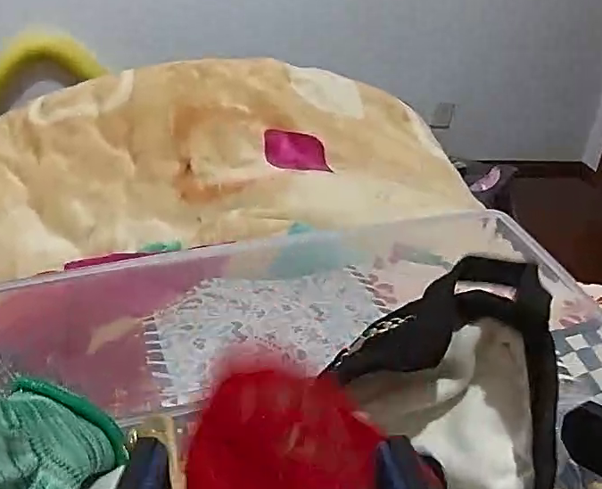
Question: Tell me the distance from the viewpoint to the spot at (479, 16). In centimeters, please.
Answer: 165.5 centimeters.

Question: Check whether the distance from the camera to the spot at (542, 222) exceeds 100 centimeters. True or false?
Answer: True.

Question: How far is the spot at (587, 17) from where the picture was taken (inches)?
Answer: 70.6 inches.

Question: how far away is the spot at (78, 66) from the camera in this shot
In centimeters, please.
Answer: 129.7 centimeters.

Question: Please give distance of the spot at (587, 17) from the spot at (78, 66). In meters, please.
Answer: 1.794 meters.

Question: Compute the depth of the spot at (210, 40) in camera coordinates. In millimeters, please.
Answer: 1417 millimeters.

